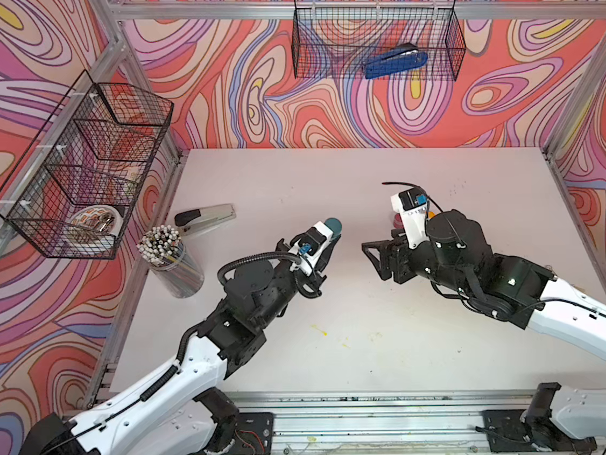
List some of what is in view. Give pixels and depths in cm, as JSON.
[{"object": "grey stapler", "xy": [213, 216], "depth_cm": 104.9}]
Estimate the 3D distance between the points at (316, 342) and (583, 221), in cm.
81.6
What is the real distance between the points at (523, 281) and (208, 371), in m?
0.431
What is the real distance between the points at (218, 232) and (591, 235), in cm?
101.3
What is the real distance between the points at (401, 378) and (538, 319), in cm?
43.4
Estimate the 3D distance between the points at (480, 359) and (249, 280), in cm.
55.8
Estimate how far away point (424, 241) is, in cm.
53.4
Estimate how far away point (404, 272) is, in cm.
62.6
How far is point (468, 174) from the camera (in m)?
1.382
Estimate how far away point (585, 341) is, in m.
0.470
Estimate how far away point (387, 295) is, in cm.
93.3
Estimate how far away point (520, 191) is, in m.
1.132
